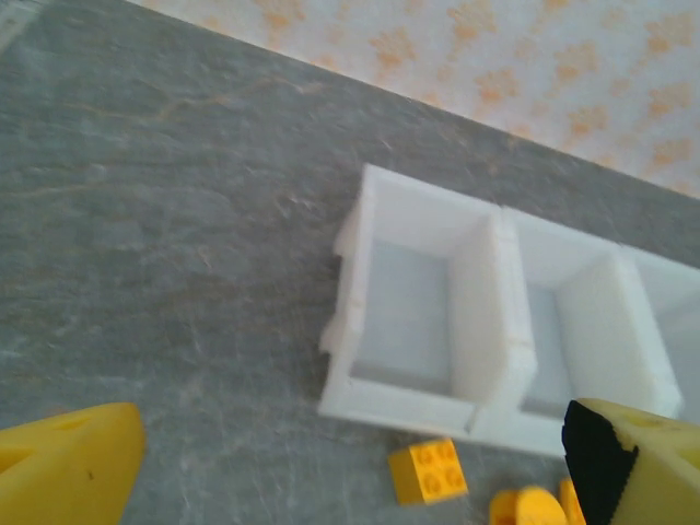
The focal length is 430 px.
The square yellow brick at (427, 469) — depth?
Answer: ~10.5 in
